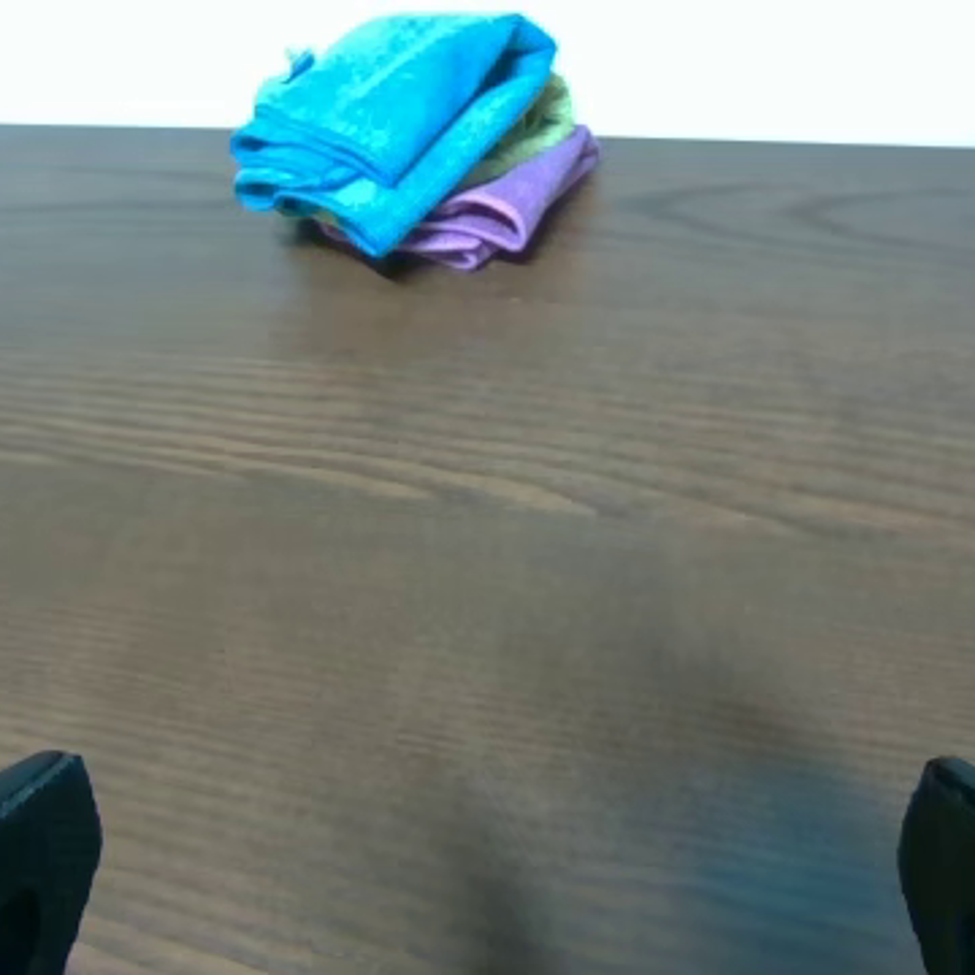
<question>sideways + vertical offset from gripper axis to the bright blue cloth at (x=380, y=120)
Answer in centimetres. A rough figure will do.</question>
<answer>To line the gripper up with the bright blue cloth at (x=380, y=120) in its own frame, it should move 5 centimetres left and 5 centimetres up.</answer>
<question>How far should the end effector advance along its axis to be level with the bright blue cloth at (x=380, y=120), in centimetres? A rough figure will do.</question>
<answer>The bright blue cloth at (x=380, y=120) lies ahead of the gripper tips, along the gripper axis, by 36 centimetres.</answer>
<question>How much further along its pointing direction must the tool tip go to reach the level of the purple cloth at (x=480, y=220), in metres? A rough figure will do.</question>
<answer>For the fingertips to be even with the purple cloth at (x=480, y=220), the arm must advance 0.39 metres.</answer>
